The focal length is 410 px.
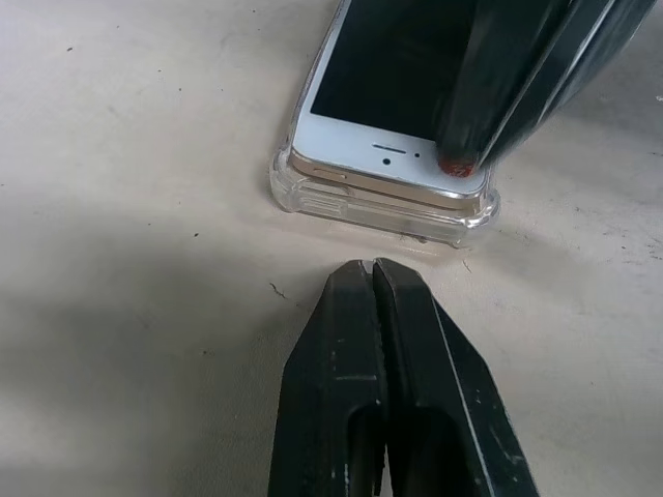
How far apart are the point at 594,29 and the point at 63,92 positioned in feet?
0.481

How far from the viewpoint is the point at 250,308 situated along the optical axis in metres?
0.096

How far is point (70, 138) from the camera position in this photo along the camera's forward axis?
120 millimetres

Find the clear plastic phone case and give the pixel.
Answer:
(310, 195)

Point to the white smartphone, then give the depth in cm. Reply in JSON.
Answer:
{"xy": [377, 155], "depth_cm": 10.4}

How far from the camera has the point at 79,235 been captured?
0.104 metres

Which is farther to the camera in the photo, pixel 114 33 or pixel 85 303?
pixel 114 33

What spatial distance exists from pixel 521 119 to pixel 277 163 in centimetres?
5.9

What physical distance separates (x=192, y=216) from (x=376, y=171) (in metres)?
0.050

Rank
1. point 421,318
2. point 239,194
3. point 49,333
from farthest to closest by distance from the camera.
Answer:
1. point 239,194
2. point 49,333
3. point 421,318

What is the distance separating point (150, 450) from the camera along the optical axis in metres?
0.080

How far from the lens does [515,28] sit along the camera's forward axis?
0.079 metres

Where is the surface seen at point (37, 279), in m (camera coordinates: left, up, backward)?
(0.071, -0.007, -0.097)

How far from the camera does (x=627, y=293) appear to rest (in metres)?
0.103

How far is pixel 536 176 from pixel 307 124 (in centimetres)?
7.0

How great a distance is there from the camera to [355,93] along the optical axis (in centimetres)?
11.4

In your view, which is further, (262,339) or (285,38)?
(285,38)

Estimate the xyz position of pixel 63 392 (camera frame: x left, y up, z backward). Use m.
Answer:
(0.056, -0.030, -0.084)

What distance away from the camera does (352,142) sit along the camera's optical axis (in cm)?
10.5
